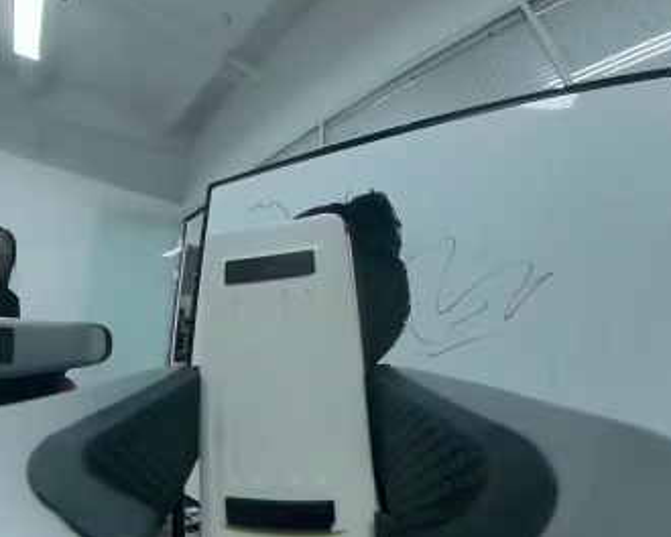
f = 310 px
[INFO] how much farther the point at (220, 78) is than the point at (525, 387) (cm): 178
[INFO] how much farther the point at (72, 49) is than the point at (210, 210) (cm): 75
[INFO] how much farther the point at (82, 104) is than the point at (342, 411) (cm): 201
